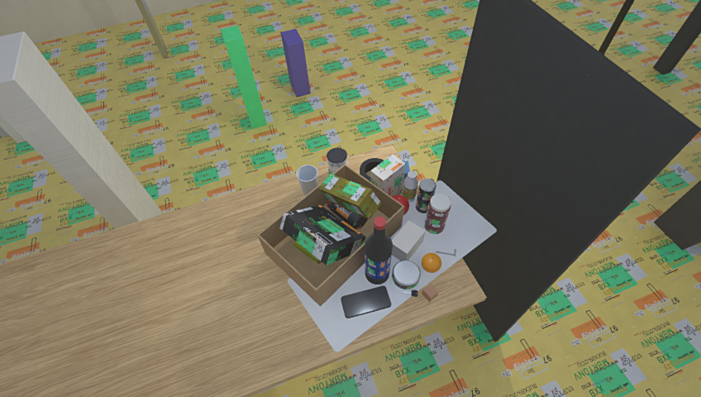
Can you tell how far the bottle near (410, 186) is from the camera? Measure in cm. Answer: 129 centimetres.
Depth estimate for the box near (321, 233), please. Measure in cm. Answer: Around 114 centimetres.
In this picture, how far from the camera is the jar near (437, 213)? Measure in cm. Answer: Roughly 118 centimetres.
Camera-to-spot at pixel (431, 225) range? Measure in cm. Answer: It's about 125 centimetres away.
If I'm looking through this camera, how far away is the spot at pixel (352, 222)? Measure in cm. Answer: I'd say 125 centimetres.
